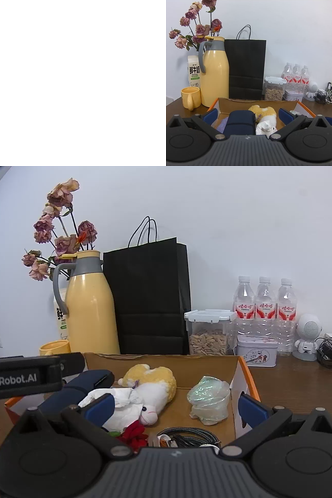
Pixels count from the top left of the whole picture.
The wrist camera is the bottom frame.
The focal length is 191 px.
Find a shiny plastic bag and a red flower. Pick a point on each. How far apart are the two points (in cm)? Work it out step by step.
Shiny plastic bag: at (208, 402), depth ≈ 24.4 cm
Red flower: at (134, 434), depth ≈ 17.3 cm
Difference across the image ≈ 8.5 cm
Depth difference = 24.4 - 17.3 = 7.1 cm
Distance = √(difference across the image² + depth difference²) = √(8.5² + 7.1²) = 11.1 cm
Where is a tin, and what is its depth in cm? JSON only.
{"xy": [257, 350], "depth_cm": 43.4}
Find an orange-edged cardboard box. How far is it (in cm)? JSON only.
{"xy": [242, 370], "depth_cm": 28.2}
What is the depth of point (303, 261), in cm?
43.5
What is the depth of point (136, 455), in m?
0.054
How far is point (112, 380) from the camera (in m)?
0.268
